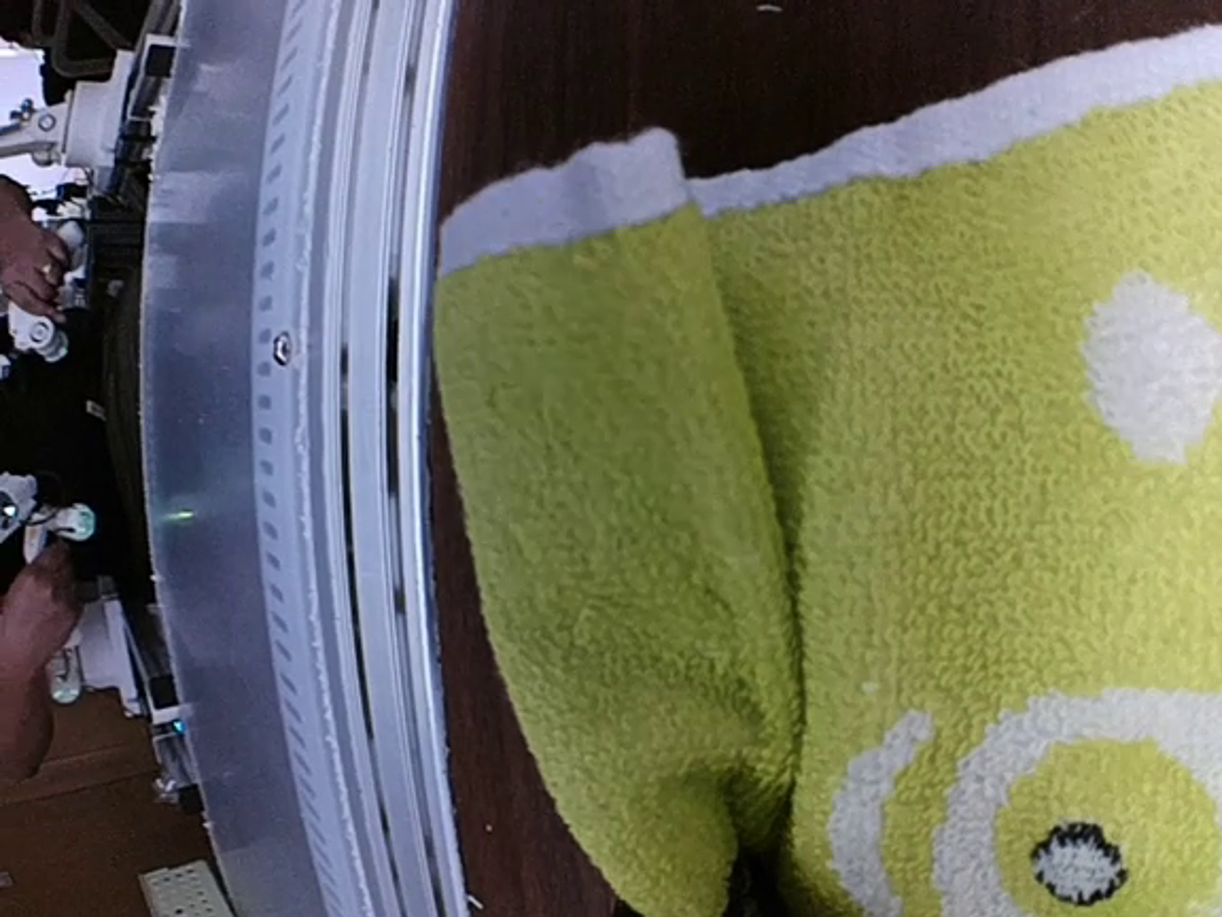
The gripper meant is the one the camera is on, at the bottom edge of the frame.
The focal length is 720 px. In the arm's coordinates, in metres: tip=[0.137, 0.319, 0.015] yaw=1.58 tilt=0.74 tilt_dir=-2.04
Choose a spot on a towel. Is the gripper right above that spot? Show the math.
Towel: at (906, 465)
Going straight down, the gripper lands at: (700, 890)
Offset right in the image ≈ 0.027 m
Offset up in the image ≈ 0.060 m
Image right, in the arm's axes = (cos(yaw), sin(yaw)) = (cos(1.58), sin(1.58)) = (-0.009, 1.000)
Image up, in the arm's axes = (-sin(yaw), cos(yaw)) = (-1.000, -0.009)
Move = offset right × image right + offset up × image up = 0.027 × (-0.009, 1.000) + 0.060 × (-1.000, -0.009) = (-0.060, 0.026) m
Target = tip + move = (0.137, 0.319) + (-0.060, 0.026) = (0.077, 0.345) m
Distance to move = √((-0.060)² + 0.026²) = 0.065 m
Lined up (within 0.02 m)? 0.065 ≥ 0.02, so no
